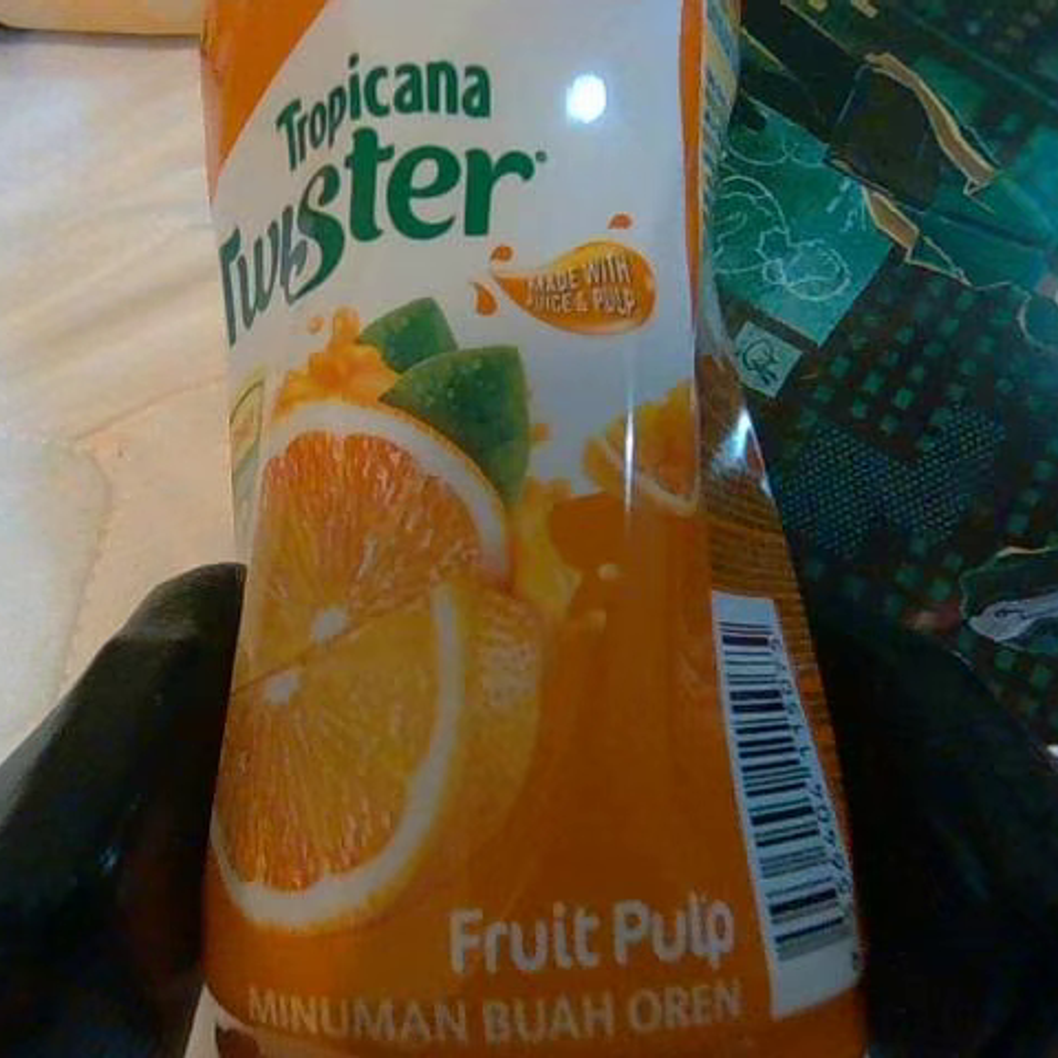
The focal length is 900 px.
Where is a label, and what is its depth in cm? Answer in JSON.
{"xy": [497, 836], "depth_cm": 5.8}
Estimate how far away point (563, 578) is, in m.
0.06
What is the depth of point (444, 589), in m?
0.06
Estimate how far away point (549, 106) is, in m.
0.07
